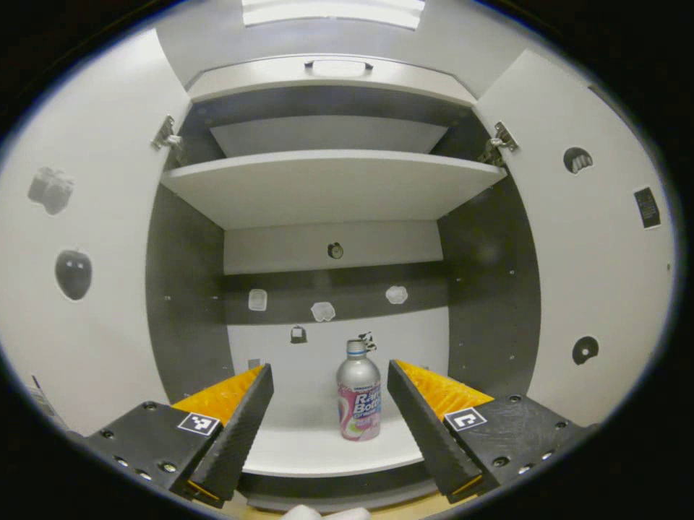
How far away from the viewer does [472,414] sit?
2.48 inches

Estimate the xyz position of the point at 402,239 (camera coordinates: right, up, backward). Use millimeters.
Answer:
(124, 52, -503)

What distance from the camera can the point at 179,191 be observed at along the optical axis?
0.791 ft

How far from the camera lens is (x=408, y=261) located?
494 millimetres

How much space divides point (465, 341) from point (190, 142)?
63.6 centimetres

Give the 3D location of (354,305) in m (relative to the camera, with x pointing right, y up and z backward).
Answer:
(0.016, -0.104, -0.455)

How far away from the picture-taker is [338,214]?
0.441 metres

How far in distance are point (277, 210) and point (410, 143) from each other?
331 mm

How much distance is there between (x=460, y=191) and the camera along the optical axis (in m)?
0.348

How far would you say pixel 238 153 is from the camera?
40.1 centimetres

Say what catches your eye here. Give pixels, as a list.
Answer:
- shelf (316,451)

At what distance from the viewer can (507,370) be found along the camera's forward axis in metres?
0.270

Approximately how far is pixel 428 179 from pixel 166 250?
1.224 ft

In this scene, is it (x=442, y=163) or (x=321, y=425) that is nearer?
(x=442, y=163)

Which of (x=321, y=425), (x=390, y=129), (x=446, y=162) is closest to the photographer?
(x=446, y=162)

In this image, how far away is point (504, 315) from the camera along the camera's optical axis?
305 millimetres

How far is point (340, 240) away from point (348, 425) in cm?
39.1

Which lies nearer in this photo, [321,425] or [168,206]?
[168,206]
